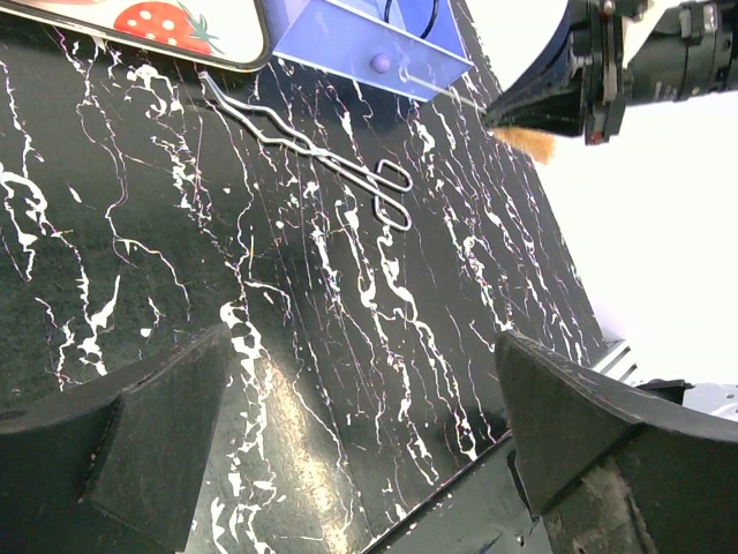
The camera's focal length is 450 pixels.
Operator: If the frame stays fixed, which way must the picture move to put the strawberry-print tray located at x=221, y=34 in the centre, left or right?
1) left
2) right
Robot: 2) right
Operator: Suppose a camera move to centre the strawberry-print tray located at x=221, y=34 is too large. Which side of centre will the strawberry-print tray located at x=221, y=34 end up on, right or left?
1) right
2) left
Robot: 1) right
